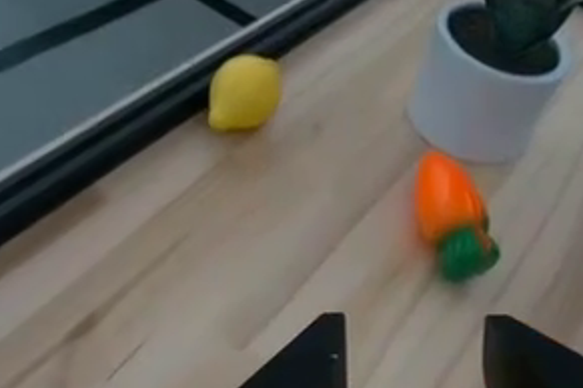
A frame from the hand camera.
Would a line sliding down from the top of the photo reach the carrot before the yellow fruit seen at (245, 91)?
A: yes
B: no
B
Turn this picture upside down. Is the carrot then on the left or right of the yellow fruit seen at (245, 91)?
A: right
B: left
B
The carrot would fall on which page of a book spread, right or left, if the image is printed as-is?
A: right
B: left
A
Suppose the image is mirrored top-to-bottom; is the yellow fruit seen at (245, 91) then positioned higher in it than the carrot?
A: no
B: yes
A
